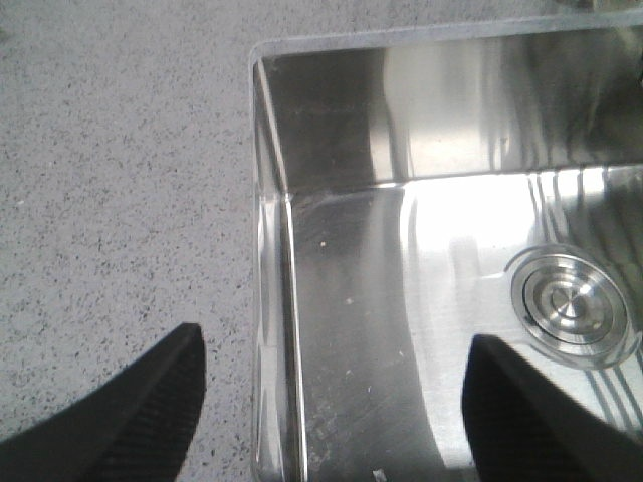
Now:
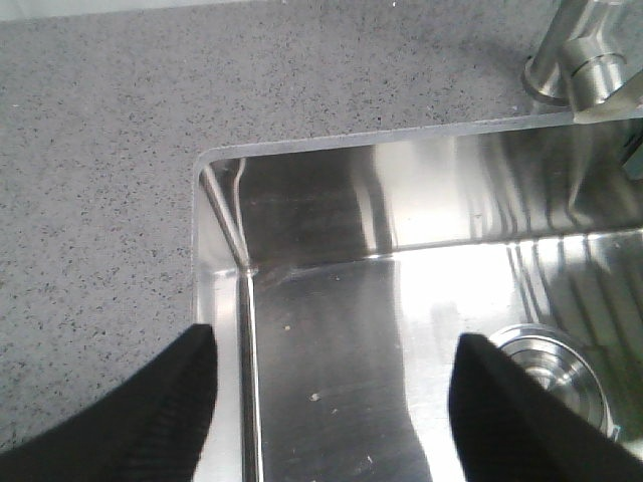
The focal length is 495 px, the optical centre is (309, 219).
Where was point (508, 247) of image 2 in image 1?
[529, 177]
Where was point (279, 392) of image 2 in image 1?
[315, 293]
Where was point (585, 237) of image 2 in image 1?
[604, 169]
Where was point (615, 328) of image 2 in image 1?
[634, 249]
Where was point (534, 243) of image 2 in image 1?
[555, 174]
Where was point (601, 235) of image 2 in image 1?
[620, 167]
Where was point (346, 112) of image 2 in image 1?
[385, 14]
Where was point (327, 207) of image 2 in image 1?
[363, 117]
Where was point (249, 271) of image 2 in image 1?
[287, 195]
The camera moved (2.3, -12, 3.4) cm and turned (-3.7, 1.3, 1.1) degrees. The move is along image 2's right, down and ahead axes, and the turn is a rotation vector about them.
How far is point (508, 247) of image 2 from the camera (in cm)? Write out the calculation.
In image 1: (529, 177)
Lens distortion: small
With the camera's turn undone = (529, 177) rotated by (3.7, -1.3, -1.1) degrees = (516, 141)
Shift in y = 141 - 247 = -106 px
Pixels from centre = 141 - 219 = -78 px
Depth = (focal length × move down - pixels from centre × move ahead) / shift = (495 × (-12) - (-78) × 3.4) / (-106) = (-5940 - (-265.2)) / (-106) = -5674.8 / (-106) = 53.5 cm
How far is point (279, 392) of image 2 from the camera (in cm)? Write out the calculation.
In image 1: (315, 293)
Lens distortion: small
With the camera's turn undone = (315, 293) rotated by (3.7, -1.3, -1.1) degrees = (305, 261)
Shift in y = 261 - 392 = -131 px
Pixels from centre = 261 - 219 = 42 px
Depth = (focal length × move down - pixels from centre × move ahead) / shift = (495 × (-12) - 42 × 3.4) / (-131) = (-5940 - 142.8) / (-131) = -6082.8 / (-131) = 46.4 cm
